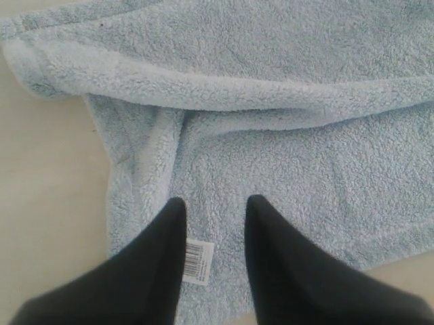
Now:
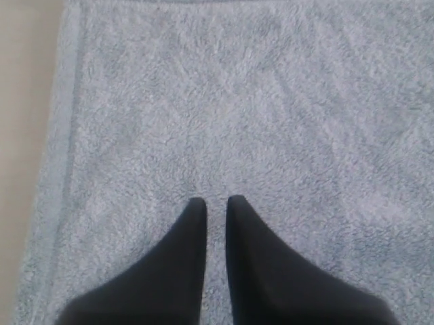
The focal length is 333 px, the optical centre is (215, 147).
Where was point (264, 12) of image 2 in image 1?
out of view
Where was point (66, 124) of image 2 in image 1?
out of view
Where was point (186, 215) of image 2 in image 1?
on the gripper
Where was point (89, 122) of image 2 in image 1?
out of view
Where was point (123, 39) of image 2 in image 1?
out of view
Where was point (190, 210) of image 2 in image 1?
on the gripper
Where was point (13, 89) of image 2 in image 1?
out of view
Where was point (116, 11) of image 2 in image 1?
out of view
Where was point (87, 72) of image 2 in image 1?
out of view
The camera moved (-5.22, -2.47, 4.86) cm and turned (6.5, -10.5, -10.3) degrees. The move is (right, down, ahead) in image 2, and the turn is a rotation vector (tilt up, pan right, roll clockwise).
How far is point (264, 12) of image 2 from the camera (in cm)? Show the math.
Match in image 1: out of view, so can't triangulate
Depth ≈ 27.4 cm
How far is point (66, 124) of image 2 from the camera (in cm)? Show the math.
Match in image 1: out of view, so can't triangulate
Depth ≈ 24.9 cm
